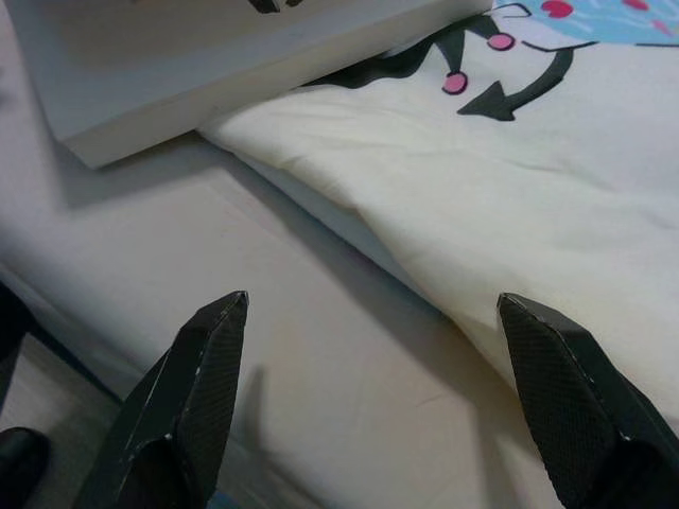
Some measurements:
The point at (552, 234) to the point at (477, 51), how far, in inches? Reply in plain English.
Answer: The point at (477, 51) lies at a distance from the point at (552, 234) of about 3.8 inches.
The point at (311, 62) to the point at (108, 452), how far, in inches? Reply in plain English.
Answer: The point at (108, 452) lies at a distance from the point at (311, 62) of about 5.6 inches.
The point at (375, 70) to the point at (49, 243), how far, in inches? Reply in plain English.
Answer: The point at (49, 243) lies at a distance from the point at (375, 70) of about 5.7 inches.
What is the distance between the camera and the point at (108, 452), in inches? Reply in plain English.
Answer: From where the picture was taken, the point at (108, 452) is about 2.5 inches away.
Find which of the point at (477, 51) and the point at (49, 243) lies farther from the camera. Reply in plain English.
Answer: Of the point at (477, 51) and the point at (49, 243), the one farther from the camera is the point at (477, 51).
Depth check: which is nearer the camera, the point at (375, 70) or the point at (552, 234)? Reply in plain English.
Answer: Of the point at (375, 70) and the point at (552, 234), the shallower in depth is the point at (552, 234).
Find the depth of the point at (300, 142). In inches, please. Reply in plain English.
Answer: The estimated depth of the point at (300, 142) from the camera is 6.3 inches.
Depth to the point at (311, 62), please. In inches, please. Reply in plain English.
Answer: Along the camera's viewing axis, the point at (311, 62) is 6.4 inches out.
